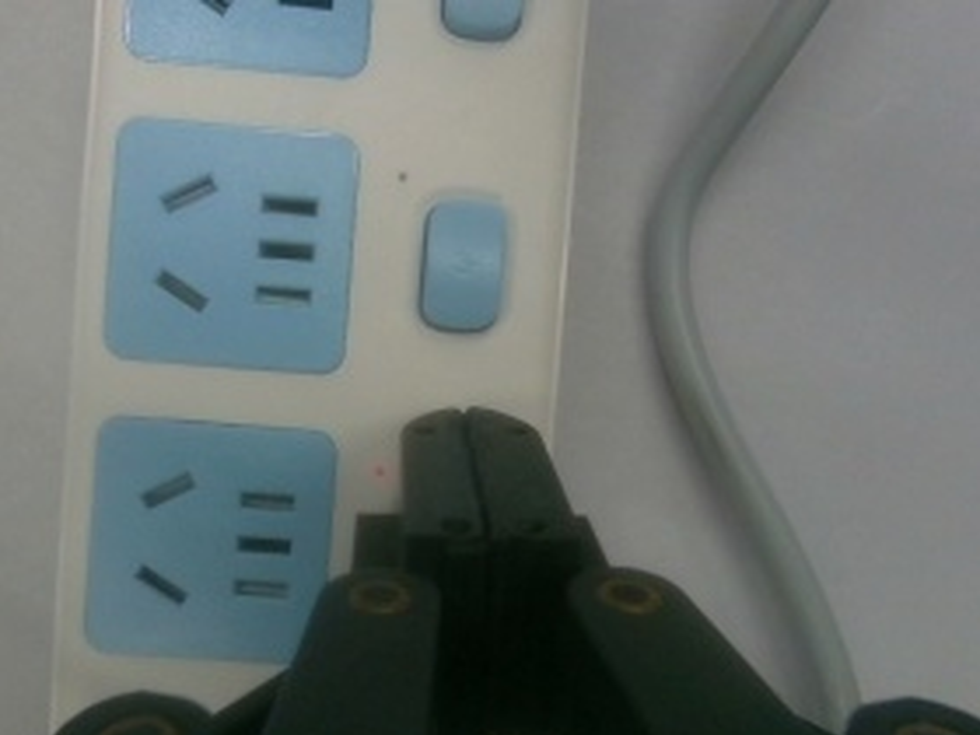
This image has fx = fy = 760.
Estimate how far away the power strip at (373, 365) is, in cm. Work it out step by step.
Actual size ≈ 6.9 cm
Endpoints: (76, 346), (555, 377)
Size in pixels = √((555 - 76)² + (377 - 346)²) = 480 px
Depth = focal length × actual size / size in pixels = 760 × 6.9 / 480 = 10.9 cm
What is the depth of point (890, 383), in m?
0.145
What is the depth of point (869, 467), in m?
0.146
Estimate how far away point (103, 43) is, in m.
0.107
